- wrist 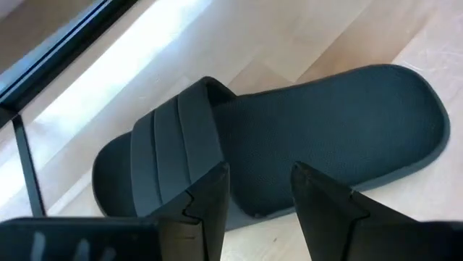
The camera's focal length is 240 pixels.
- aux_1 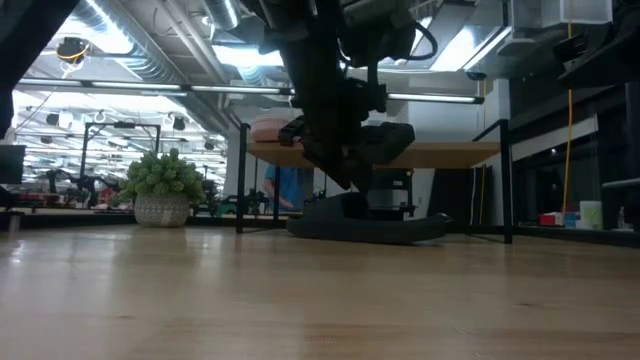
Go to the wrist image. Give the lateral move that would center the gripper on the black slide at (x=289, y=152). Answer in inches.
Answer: right 1.0in
